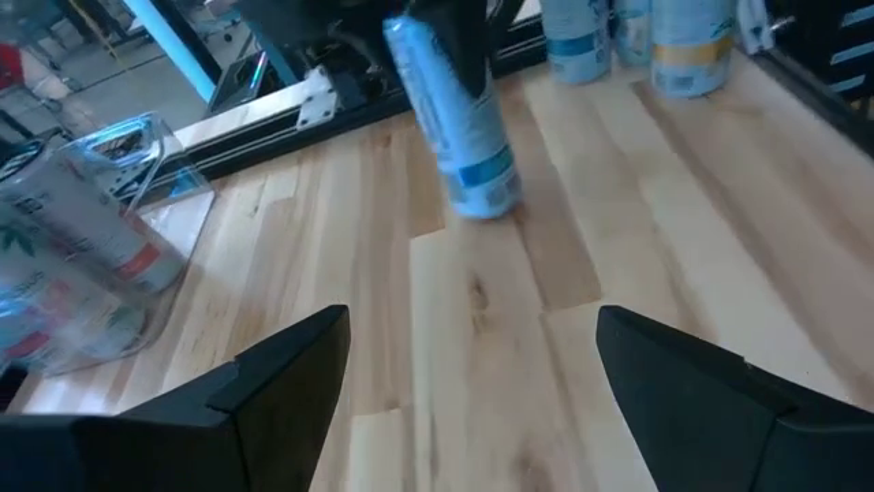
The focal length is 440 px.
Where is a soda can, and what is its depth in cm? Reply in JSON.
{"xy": [47, 190], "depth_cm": 35.0}
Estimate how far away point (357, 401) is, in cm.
29.6
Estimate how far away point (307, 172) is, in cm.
50.2
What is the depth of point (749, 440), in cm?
6.3
